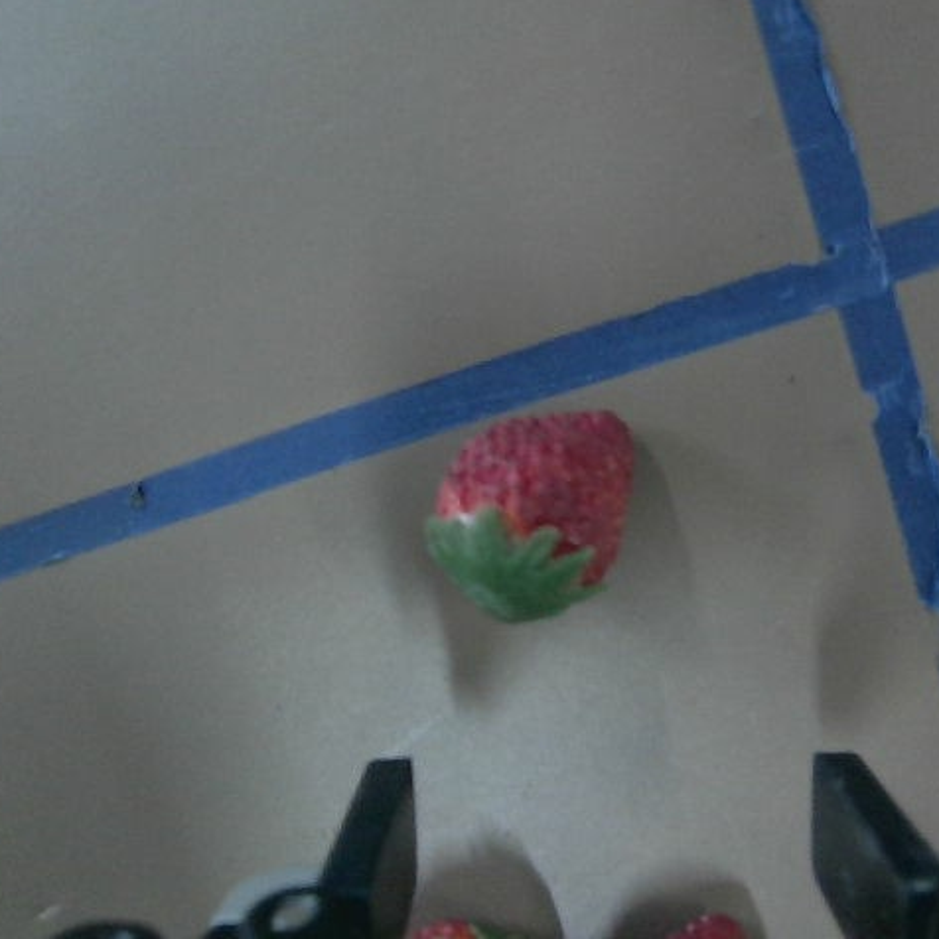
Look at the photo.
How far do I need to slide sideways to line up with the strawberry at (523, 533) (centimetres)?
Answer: 1.5 centimetres left.
